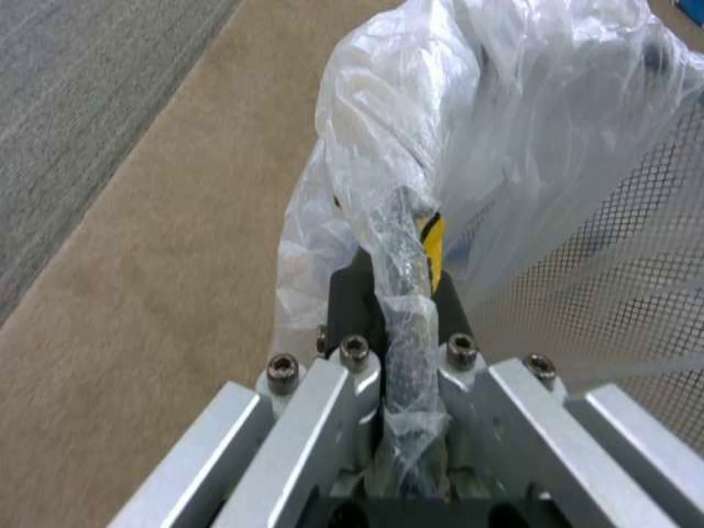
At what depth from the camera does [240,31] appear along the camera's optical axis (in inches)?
24.23

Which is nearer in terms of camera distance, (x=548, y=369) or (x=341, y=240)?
(x=548, y=369)

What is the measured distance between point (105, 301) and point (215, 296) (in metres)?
0.118

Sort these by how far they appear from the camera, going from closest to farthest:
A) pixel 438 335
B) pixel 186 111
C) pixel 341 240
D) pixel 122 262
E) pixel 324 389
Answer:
1. pixel 324 389
2. pixel 438 335
3. pixel 341 240
4. pixel 122 262
5. pixel 186 111

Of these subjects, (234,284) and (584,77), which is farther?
(234,284)

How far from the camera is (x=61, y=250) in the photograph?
1.331 ft

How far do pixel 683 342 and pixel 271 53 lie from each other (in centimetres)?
60.3

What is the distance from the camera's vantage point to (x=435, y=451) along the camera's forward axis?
91 millimetres

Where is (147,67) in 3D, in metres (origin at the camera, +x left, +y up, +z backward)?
(0.322, 0.233, -0.550)

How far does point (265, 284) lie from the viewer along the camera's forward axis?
43.2cm

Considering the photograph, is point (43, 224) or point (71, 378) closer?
point (71, 378)

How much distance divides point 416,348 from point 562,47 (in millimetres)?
104

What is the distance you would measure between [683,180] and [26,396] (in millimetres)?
521

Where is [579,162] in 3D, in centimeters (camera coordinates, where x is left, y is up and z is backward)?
(-10.5, 3.6, -16.3)

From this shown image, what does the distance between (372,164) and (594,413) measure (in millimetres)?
71

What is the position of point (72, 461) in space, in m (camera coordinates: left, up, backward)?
(0.263, -0.138, -0.327)

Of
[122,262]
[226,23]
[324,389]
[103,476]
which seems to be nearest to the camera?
[324,389]

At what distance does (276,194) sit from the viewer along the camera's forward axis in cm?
48.7

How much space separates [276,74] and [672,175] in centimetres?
54.4

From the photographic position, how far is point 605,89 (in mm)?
144

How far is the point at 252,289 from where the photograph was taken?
427 mm

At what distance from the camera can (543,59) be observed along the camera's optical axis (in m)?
0.131

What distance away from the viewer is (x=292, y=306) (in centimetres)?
14.6
